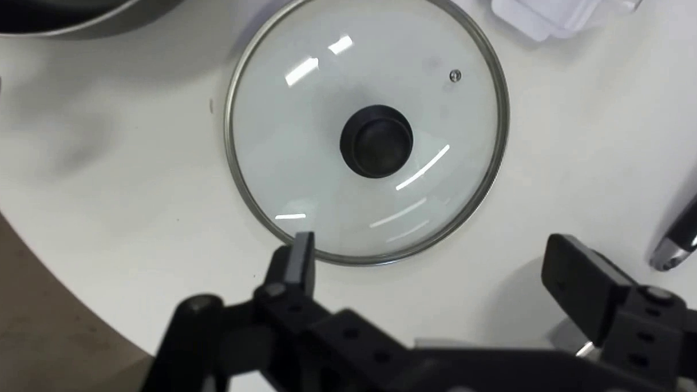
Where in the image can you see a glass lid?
(319, 137)

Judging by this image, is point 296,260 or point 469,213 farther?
point 469,213

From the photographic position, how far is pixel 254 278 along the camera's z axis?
39.7cm

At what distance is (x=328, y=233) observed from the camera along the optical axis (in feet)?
1.262

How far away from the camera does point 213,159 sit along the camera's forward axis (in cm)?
36.6

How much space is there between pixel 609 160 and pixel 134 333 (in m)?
0.475

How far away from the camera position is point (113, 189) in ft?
1.206

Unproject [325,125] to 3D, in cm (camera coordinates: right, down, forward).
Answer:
(-2.0, -6.0, 36.1)

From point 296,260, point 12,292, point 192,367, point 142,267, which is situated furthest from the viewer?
point 12,292

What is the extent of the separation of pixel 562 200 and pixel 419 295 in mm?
160

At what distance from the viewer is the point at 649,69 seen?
36.3 cm

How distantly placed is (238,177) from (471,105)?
210mm

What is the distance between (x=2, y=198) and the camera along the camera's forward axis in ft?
1.187

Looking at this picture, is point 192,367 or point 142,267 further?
point 142,267

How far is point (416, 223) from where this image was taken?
38.6 cm

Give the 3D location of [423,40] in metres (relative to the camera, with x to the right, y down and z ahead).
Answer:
(0.061, -0.127, 0.344)

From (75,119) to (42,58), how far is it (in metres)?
0.051

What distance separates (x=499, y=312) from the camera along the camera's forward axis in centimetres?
41.9
